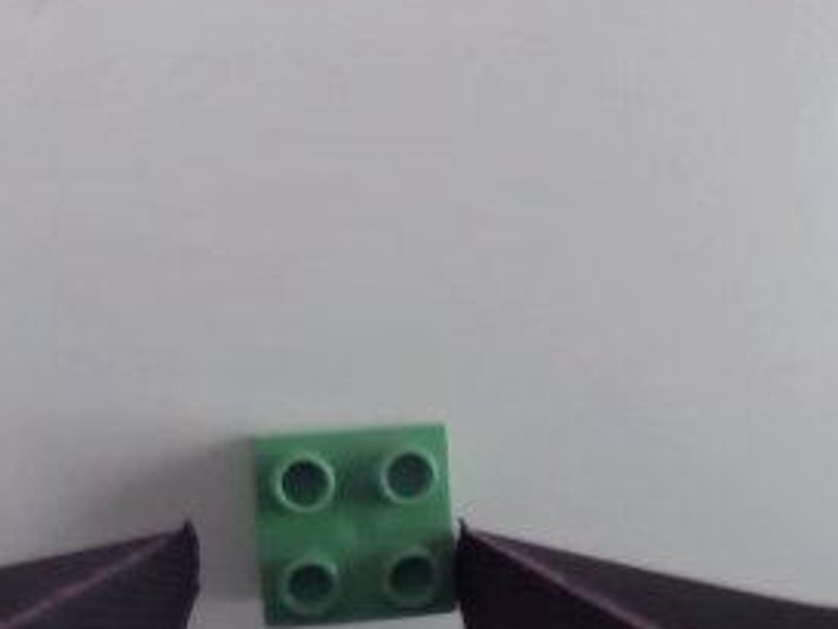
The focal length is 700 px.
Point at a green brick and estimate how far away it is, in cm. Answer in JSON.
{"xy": [354, 520], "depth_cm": 10.2}
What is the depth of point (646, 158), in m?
0.133
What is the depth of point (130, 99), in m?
0.130
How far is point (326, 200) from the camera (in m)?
0.130
